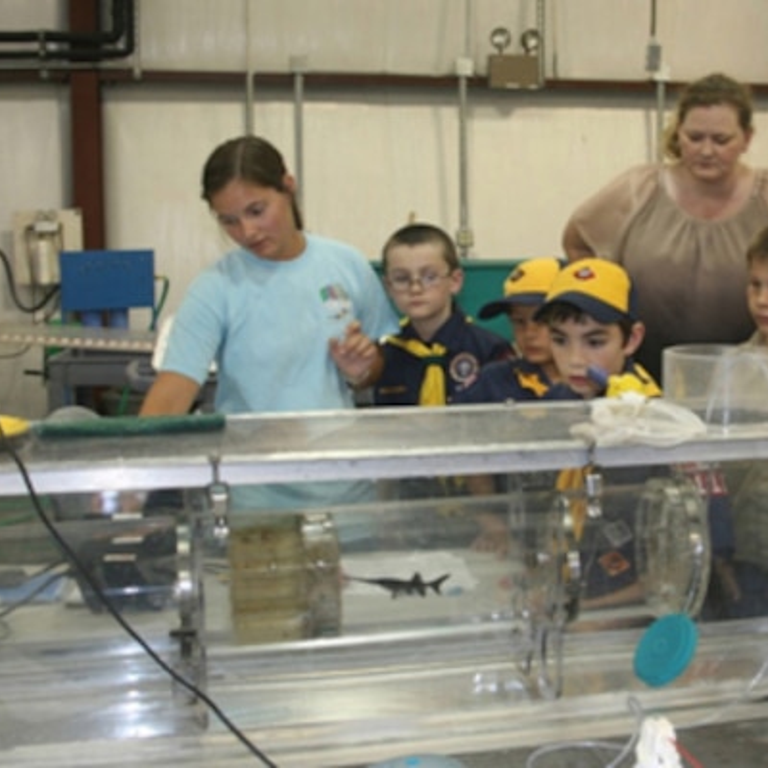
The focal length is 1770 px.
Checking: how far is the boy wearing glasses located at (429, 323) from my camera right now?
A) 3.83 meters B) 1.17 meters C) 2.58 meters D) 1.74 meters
A) 3.83 meters

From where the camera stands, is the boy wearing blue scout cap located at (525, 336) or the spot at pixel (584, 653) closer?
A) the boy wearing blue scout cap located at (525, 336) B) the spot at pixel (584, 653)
B) the spot at pixel (584, 653)

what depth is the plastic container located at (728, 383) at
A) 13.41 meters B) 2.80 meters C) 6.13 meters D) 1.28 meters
B) 2.80 meters

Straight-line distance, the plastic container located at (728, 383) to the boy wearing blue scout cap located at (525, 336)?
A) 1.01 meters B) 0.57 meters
A) 1.01 meters

